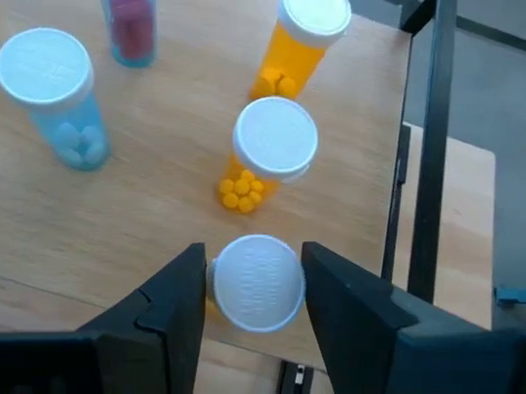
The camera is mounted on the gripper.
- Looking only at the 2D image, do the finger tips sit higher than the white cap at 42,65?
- no
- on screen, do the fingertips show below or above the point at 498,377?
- above
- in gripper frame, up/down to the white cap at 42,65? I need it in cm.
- up: 5.4 cm
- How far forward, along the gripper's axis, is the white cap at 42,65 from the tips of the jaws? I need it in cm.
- 1.7 cm
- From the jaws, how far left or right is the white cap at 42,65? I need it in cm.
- left: 6.5 cm
